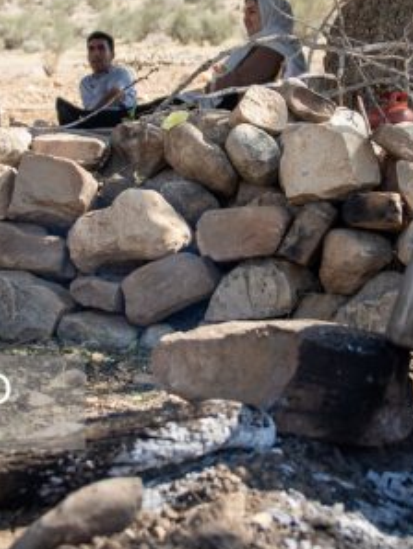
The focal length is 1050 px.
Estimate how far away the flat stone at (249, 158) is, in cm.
458.2
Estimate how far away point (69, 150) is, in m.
5.01
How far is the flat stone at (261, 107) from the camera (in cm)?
468.9
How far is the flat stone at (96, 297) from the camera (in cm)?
472.7
